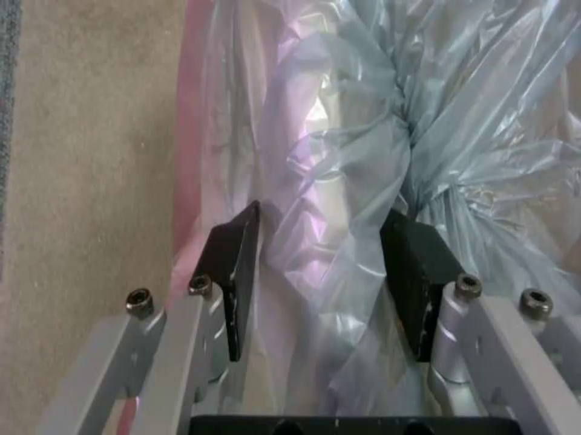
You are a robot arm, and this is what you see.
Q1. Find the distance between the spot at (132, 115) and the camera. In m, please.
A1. 0.35

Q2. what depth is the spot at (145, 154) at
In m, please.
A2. 0.34

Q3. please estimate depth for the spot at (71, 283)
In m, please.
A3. 0.31

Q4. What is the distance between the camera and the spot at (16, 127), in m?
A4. 0.33

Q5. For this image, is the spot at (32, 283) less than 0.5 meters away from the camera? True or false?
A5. true

